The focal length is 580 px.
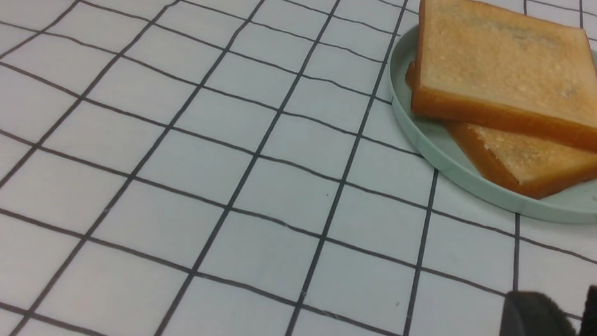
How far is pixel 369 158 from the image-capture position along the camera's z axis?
0.309 m

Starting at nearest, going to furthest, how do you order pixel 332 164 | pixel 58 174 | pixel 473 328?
pixel 473 328, pixel 58 174, pixel 332 164

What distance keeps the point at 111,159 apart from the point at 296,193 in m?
0.087

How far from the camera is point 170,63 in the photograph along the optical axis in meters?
0.338

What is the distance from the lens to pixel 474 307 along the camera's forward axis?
25.1 cm

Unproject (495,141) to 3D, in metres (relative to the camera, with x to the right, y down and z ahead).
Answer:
(0.106, -0.014, 0.305)

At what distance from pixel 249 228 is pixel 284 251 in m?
0.019

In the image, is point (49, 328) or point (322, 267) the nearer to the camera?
point (49, 328)

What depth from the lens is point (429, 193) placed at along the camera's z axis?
29.7cm

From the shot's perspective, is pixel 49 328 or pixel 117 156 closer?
pixel 49 328

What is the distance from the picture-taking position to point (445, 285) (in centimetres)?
25.7

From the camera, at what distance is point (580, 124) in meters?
0.304

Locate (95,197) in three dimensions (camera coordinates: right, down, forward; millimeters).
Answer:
(-88, 13, 261)

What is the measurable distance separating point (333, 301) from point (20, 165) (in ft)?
0.493

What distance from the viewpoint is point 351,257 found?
0.260 metres

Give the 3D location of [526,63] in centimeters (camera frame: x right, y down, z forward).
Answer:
(13.6, -6.3, 33.9)

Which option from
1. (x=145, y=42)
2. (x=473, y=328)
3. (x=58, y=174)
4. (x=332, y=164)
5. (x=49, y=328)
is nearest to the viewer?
(x=49, y=328)

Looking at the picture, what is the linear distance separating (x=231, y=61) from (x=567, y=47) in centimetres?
21.1

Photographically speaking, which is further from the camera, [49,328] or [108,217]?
[108,217]

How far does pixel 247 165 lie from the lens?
11.44 inches

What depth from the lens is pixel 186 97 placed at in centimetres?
31.9

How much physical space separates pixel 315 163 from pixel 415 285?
0.083 metres

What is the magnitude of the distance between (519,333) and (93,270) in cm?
18.2
